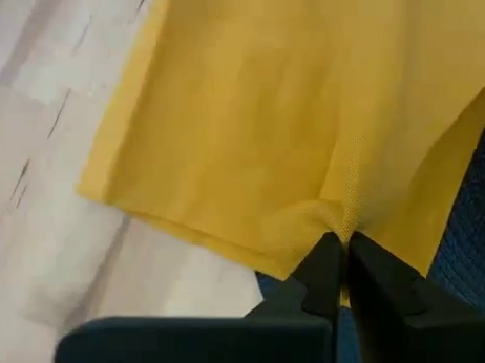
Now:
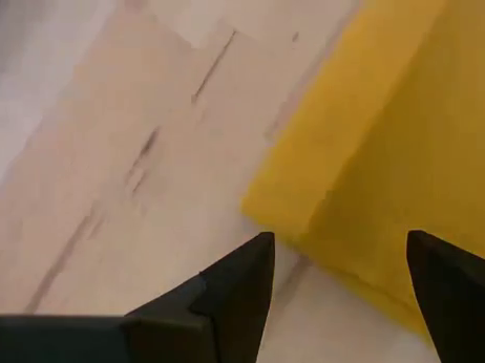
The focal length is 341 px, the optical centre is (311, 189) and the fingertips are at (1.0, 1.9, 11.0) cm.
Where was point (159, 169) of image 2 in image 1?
[33, 181]
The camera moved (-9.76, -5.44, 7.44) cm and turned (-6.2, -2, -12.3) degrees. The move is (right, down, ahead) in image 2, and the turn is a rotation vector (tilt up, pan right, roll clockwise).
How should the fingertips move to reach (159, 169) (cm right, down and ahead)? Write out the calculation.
Same point in image 1: (33, 181)
Lens distortion: small
Without the rotation = (33, 181) rotated by (6.2, 2, 12.3) degrees = (59, 87)
Disparity in x = 59 - 159 = -100 px
Pixels from centre = 59 - 311 = -252 px
Depth = (focal length * move right - pixels from centre * move ahead) / disparity = (341 * (-9.76) - (-252) * 7.44) / (-100) = (-3328.16 - (-1874.88)) / (-100) = -1453.28 / (-100) = 14.5 cm
Right of the camera = (x - centre x) * depth / focal length = (159 - 311) * 14.5 / 341 = -6.5 cm
Down from the camera = (y - centre y) * depth / focal length = (169 - 189) * 14.5 / 341 = -0.9 cm
From the fingertips = (right, down, depth) - fingertips = (-6.5, -0.9, 14.5) - (1.0, 1.9, 11.0) = (-7.5, -2.8, 3.5) cm
Between the fingers? no
